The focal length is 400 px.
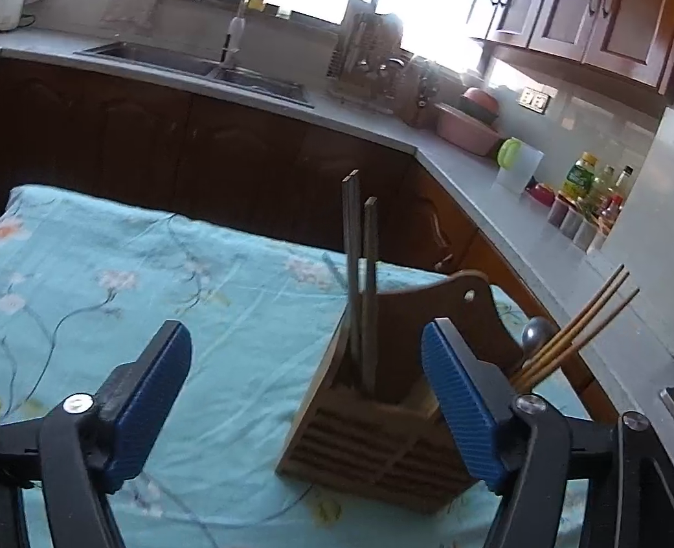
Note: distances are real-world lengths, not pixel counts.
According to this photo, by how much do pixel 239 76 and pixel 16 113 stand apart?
81.1 centimetres

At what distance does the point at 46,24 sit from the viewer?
112.0 centimetres

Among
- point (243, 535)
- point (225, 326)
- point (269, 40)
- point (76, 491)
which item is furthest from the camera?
point (269, 40)

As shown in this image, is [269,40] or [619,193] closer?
[619,193]

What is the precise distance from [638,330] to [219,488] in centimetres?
79.6

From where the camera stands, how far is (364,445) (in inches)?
9.76

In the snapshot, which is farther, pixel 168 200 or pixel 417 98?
pixel 417 98

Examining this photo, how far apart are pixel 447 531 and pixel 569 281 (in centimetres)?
59.9

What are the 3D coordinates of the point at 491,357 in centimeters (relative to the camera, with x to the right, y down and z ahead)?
(11.1, 6.2, 27.0)

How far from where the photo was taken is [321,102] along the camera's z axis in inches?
51.10

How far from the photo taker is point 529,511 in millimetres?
53

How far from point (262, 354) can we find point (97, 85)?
103.9 centimetres

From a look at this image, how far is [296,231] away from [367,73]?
0.665 metres

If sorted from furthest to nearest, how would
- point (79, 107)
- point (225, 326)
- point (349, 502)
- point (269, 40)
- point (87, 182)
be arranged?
point (269, 40) > point (87, 182) > point (79, 107) > point (225, 326) > point (349, 502)

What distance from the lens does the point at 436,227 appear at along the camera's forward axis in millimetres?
1039

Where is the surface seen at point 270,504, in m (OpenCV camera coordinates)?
(-0.044, 0.172, 0.258)

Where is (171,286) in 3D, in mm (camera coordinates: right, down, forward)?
(-175, 17, 402)

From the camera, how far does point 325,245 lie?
1382 mm

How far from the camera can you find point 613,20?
2.381 feet

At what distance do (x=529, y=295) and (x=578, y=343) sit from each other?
1.579 ft

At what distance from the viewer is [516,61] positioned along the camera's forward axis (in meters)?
1.470

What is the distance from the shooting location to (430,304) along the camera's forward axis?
10.22 inches

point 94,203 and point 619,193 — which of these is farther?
point 619,193
